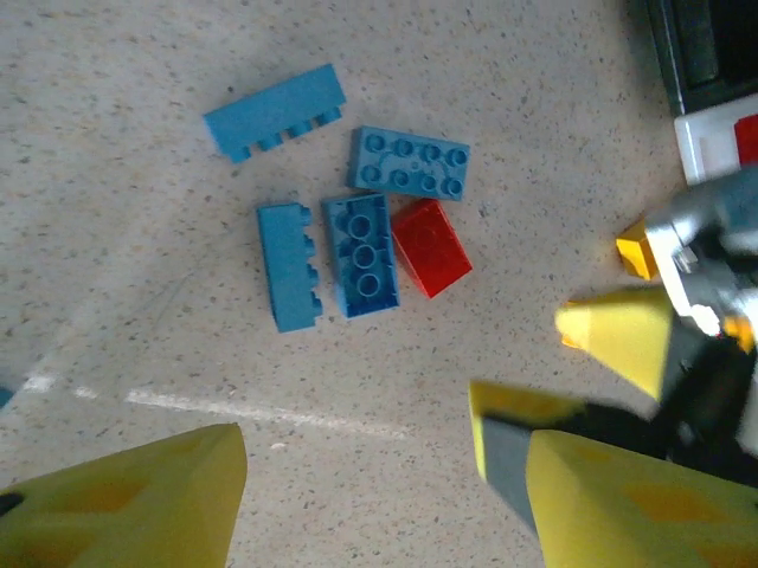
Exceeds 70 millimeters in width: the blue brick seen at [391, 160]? No
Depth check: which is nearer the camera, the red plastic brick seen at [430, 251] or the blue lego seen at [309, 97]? blue lego
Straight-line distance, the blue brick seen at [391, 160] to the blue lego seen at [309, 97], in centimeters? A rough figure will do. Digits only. 5
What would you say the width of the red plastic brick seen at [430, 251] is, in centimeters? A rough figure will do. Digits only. 3
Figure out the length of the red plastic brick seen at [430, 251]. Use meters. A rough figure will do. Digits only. 0.05
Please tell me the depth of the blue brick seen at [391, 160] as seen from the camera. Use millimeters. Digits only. 243
